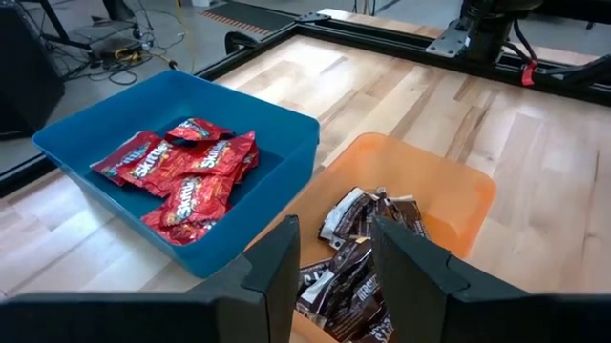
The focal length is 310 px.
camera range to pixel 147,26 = 129 inches.
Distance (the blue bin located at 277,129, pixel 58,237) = 10 inches.
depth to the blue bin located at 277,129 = 14 inches.
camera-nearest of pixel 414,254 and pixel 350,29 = Pixel 414,254.
